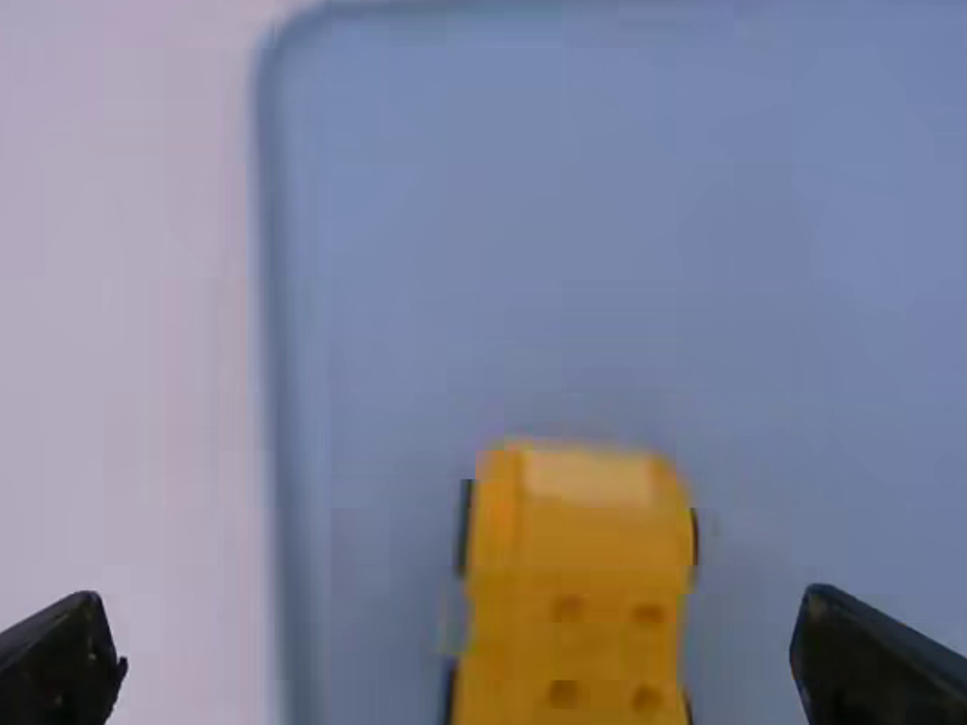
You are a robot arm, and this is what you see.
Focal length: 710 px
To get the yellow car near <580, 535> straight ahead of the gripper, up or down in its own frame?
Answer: It's down.
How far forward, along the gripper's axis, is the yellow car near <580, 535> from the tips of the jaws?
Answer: 5.6 centimeters.
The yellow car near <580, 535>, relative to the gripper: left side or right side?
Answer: Right, that's it.
